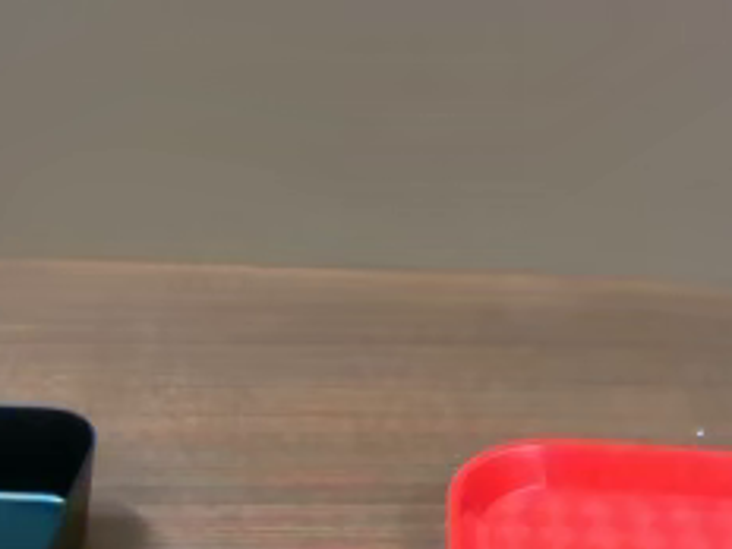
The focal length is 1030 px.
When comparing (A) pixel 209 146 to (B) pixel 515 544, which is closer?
(B) pixel 515 544

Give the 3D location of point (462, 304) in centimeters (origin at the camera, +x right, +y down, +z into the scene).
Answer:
(5.4, 1.8, 57.5)

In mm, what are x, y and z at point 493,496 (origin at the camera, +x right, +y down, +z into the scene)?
(51, 89, 404)

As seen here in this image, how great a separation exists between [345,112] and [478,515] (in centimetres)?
27.1

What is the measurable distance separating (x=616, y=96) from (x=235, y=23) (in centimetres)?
21.2

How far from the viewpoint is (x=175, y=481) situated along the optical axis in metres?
0.412

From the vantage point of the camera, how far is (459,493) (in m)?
0.387

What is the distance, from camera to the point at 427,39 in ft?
1.865

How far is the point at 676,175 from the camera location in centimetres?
60.1

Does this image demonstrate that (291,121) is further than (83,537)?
Yes

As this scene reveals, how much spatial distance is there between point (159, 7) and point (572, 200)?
254 millimetres

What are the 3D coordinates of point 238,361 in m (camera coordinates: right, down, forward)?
(-0.063, 0.044, 0.508)

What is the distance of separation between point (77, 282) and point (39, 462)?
21.5 centimetres

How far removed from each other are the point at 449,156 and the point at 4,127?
0.252 m

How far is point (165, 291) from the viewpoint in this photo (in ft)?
1.897

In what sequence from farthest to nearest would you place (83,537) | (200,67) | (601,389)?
(200,67) > (601,389) > (83,537)

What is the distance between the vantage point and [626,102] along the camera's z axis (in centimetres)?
58.3

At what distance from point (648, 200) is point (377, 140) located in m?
0.162

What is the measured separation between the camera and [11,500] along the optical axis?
391 millimetres

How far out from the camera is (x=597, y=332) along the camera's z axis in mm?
552

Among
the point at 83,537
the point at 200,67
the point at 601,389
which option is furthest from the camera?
the point at 200,67

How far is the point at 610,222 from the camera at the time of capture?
24.10 inches

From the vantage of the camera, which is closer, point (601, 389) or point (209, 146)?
point (601, 389)
